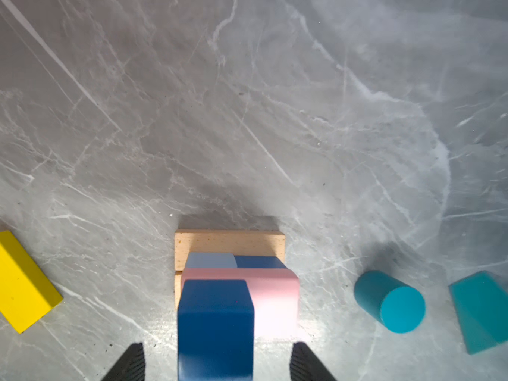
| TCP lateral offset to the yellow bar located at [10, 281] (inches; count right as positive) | -5.4 |
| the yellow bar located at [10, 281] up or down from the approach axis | down |
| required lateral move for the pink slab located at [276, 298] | right |
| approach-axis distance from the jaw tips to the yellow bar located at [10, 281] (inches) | 2.8 |
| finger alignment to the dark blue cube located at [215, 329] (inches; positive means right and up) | [0.0, 0.3] |
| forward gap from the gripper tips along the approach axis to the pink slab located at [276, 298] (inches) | 1.3 |
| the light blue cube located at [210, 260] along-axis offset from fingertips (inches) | 2.5 |
